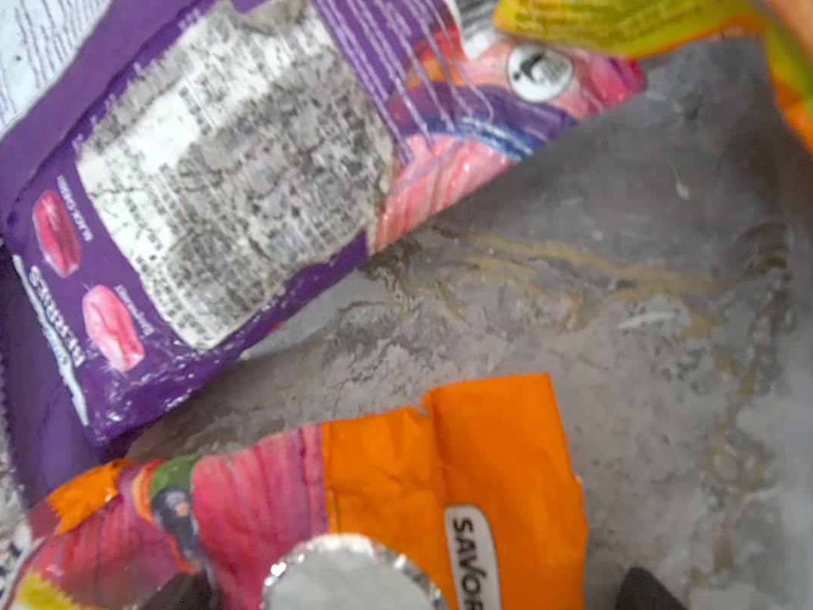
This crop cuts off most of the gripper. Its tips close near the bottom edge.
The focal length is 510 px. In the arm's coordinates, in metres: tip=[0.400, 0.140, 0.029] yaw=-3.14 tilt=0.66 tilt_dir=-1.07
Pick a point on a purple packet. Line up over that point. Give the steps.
Purple packet: at (222, 77)
Where the gripper would land: (401, 601)
Gap right in the picture ~ -0.031 m
Gap up in the picture ~ 0.092 m
Picture right, in the arm's axes = (cos(yaw), sin(yaw)) = (cos(-3.14), sin(-3.14)) = (-1.000, -0.002)
Picture up, in the arm's axes = (-sin(yaw), cos(yaw)) = (0.002, -1.000)
Move = gap right * picture right + gap up * picture up = -0.031 * (-1.000, -0.002) + 0.092 * (0.002, -1.000) = (0.031, -0.092) m
Target = tip + move = (0.400, 0.140) + (0.031, -0.092) = (0.431, 0.048) m
Length of the move = sqrt(0.031**2 + (-0.092)**2) = 0.097 m
Lined up already (within 0.02 m)? 0.097 >= 0.02, so no
